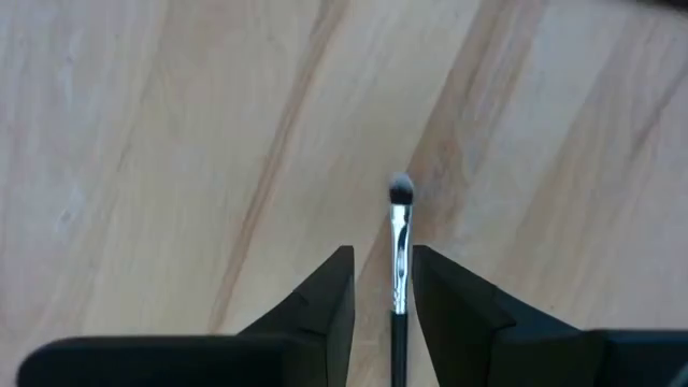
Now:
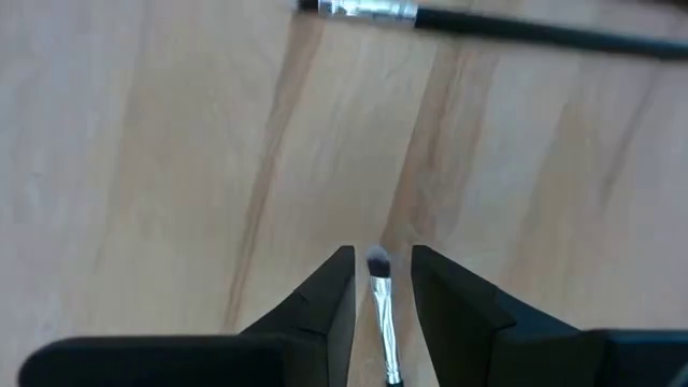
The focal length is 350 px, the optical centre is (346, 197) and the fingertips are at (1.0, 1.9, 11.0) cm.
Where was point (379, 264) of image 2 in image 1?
[404, 192]
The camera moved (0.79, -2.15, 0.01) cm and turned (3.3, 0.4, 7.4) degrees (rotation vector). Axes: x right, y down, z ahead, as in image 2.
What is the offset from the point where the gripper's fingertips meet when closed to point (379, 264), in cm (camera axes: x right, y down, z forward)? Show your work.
Same point in image 1: (404, 192)
Lens distortion: small
With the camera's turn undone = (404, 192) rotated by (-3.3, -0.4, -7.4) degrees = (402, 205)
Shift in y = 205 − 264 = -59 px
Pixels from centre = 205 − 197 = 8 px
Depth = (focal length × move down − pixels from centre × move ahead) / shift = (350 × (-2.15) − 8 × 0.01) / (-59) = (-752.5 − 0.08) / (-59) = -752.58 / (-59) = 12.8 cm
Right of the camera = (x − centre x) × depth / focal length = (379 − 346) × 12.8 / 350 = 1.2 cm
Down from the camera = (y − centre y) × depth / focal length = (264 − 197) × 12.8 / 350 = 2.5 cm
Offset = (right, down, depth) − fingertips = (1.2, 2.5, 12.8) − (1.0, 1.9, 11.0) = (0.2, 0.6, 1.8) cm
Between the fingers? maybe
